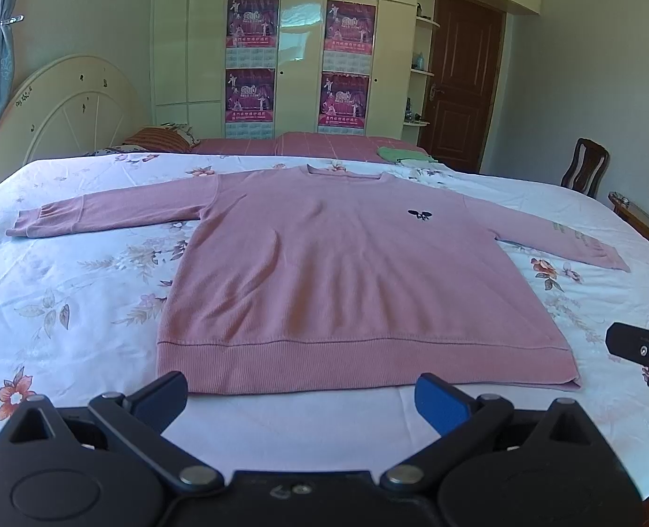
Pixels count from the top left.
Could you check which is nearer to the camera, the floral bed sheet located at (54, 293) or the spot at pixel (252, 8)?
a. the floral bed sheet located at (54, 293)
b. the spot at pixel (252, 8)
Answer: a
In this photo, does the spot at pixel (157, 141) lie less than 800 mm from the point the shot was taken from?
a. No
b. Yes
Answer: a
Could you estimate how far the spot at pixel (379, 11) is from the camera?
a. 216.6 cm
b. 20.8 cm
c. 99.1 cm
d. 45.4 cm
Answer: a
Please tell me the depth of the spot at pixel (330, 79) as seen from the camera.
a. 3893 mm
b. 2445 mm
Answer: b
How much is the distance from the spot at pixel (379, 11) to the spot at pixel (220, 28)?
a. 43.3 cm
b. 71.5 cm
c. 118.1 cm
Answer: c
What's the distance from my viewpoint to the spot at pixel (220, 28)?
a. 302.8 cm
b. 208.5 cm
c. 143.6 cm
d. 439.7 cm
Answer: b
